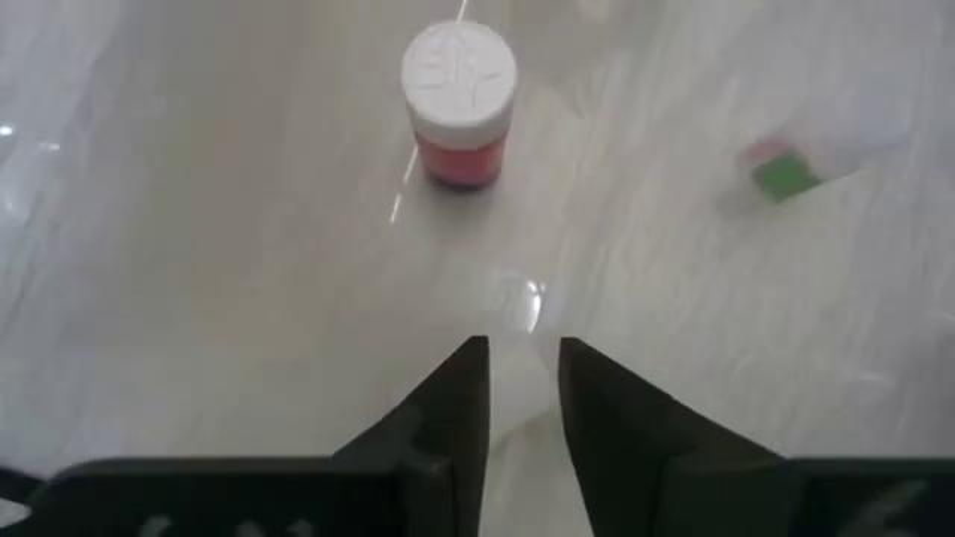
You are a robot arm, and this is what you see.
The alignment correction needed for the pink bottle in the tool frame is 1.8 cm to the left and 5.4 cm up.
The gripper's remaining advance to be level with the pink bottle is 6.3 cm.
